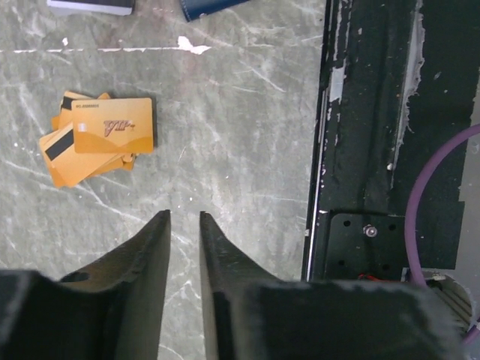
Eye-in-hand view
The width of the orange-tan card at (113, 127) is 5.3 cm.
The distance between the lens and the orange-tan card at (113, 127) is 32.6 cm.
